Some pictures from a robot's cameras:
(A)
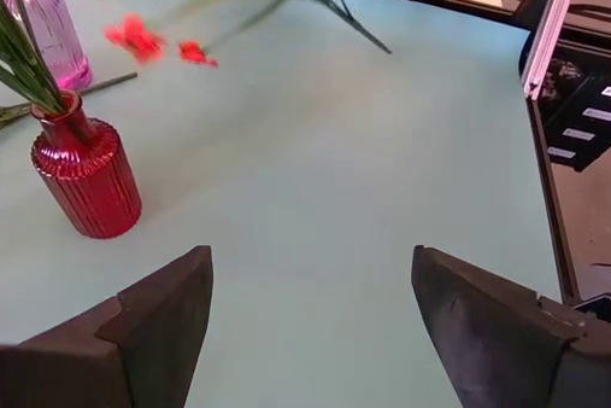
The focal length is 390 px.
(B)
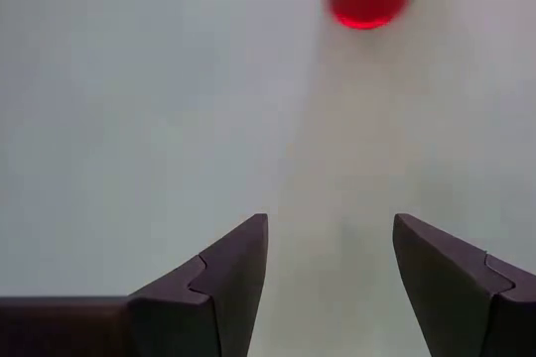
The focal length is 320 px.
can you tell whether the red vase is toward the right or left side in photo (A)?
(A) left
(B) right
A
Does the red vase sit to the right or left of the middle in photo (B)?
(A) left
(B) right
B
